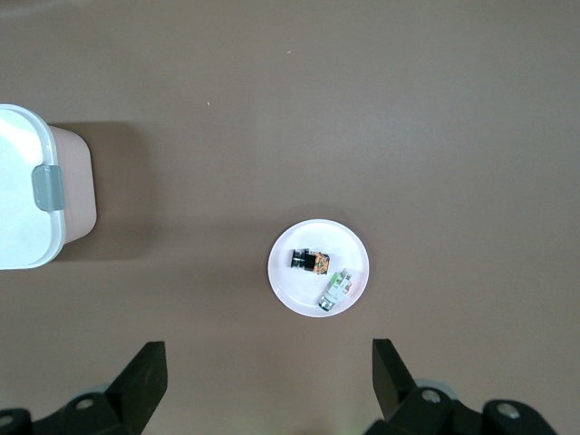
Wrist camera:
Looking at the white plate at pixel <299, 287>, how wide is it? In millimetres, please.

Around 185 millimetres across.

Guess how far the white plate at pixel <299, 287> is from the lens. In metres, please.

Close to 0.659 metres.

